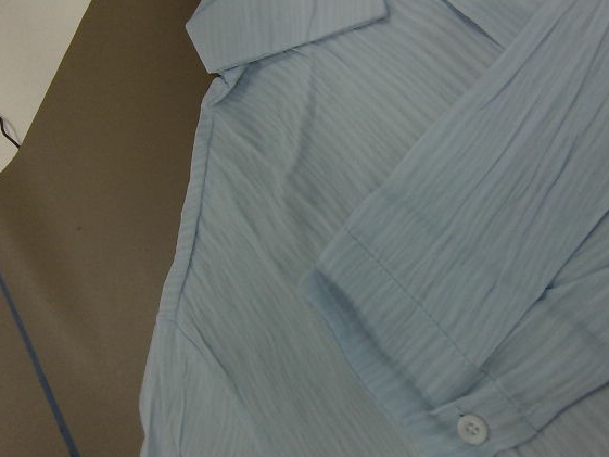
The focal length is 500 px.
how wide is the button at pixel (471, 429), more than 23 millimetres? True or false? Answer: false
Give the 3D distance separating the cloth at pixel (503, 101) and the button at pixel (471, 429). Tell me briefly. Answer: Approximately 139 millimetres.
